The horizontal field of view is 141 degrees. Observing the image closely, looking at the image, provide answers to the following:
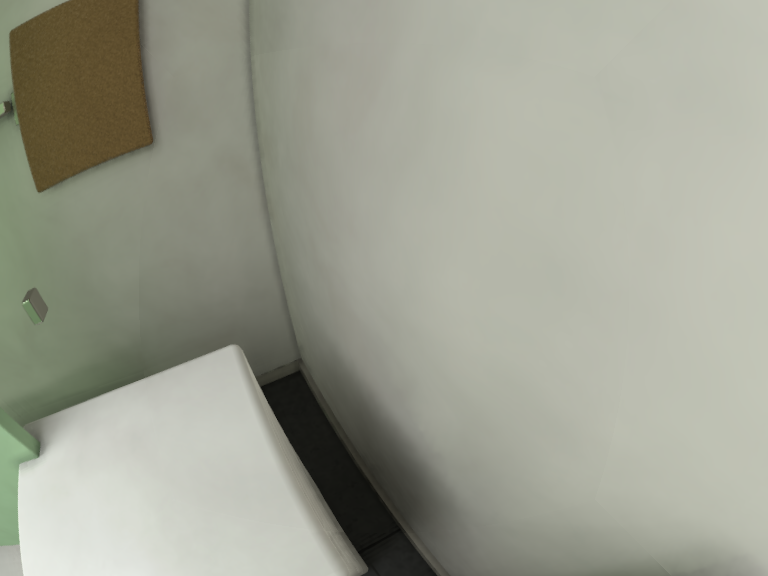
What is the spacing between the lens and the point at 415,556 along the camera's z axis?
98.8 centimetres

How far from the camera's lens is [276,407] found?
157.6 cm

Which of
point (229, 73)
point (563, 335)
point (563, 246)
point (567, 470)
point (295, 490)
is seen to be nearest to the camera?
point (563, 246)

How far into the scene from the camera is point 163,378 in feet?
1.65

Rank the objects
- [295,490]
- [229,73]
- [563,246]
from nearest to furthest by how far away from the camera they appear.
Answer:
[563,246], [295,490], [229,73]

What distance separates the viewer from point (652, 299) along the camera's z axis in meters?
0.15

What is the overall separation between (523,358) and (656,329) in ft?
0.47

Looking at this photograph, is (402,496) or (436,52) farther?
(402,496)

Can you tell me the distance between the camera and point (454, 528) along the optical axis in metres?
0.61

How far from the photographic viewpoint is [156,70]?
0.64m

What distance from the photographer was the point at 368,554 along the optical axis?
99.5cm

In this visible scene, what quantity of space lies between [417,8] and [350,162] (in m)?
0.26

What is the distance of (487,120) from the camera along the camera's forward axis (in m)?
0.23

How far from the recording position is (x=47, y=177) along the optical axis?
533 mm

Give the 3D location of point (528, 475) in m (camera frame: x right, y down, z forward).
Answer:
(0.186, 0.241, 0.322)

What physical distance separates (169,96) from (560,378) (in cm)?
121.5

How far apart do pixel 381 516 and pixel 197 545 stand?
1.12 m

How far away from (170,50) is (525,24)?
1079 mm

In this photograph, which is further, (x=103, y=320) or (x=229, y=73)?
(x=103, y=320)

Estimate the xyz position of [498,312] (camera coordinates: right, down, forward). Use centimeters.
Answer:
(11.4, 2.4, 29.7)

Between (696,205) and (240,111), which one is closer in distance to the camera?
(696,205)

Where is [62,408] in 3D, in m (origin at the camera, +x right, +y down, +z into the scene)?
(-1.705, 0.639, 0.928)

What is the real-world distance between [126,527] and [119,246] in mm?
996
